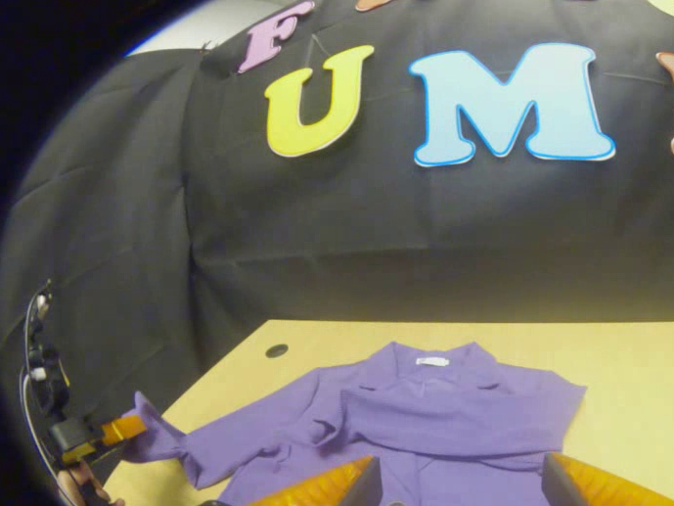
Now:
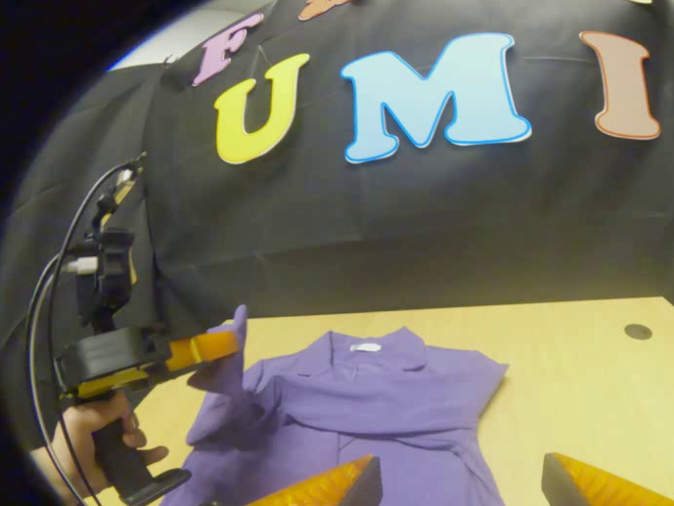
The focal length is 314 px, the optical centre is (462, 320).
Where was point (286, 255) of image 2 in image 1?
[342, 257]
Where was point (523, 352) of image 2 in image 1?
[591, 373]
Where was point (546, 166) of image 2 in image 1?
[622, 187]
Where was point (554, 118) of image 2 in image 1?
[634, 139]
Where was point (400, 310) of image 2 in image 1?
[461, 323]
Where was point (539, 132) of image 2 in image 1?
[621, 152]
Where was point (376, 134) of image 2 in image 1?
[450, 138]
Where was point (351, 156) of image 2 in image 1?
[421, 158]
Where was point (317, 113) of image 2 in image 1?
[382, 109]
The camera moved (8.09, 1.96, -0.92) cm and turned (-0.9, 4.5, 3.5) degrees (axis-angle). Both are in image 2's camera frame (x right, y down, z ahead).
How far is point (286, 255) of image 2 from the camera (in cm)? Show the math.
In image 1: (342, 257)
Lens distortion: too large to triangulate
Estimated depth ≈ 61.9 cm
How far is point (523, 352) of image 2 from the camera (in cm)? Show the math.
In image 1: (591, 373)
Lens distortion: too large to triangulate
Estimated depth ≈ 48.3 cm
